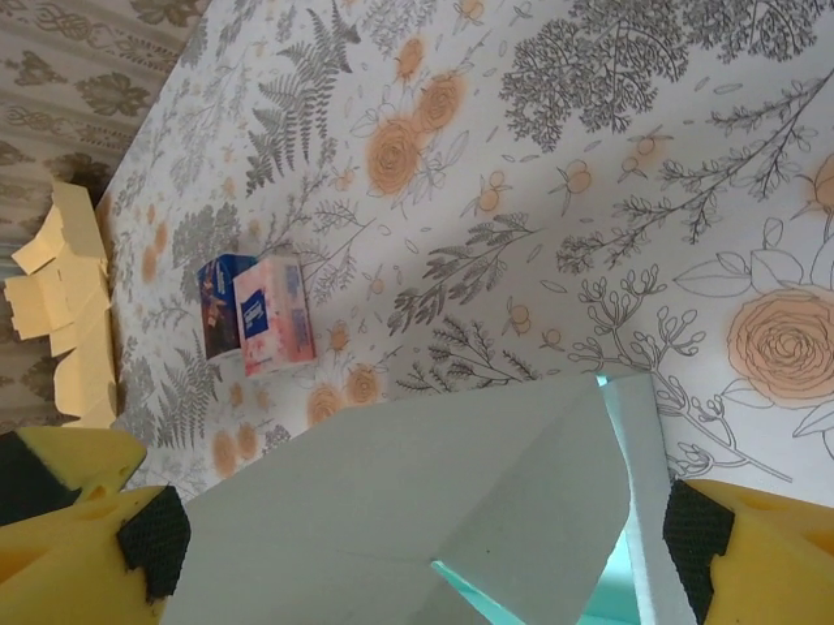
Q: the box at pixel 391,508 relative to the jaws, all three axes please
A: 8 mm to the left, 29 mm down, 28 mm forward
